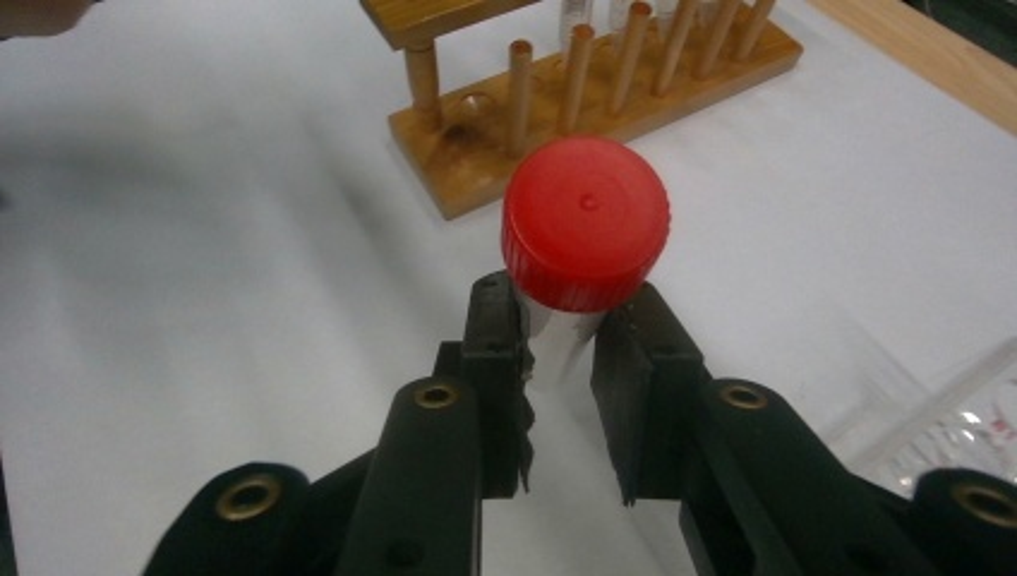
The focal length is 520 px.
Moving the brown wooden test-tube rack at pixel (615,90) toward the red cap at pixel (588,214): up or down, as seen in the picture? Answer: down
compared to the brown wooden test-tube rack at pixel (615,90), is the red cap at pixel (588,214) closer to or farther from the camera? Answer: closer
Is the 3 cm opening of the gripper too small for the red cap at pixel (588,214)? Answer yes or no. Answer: no
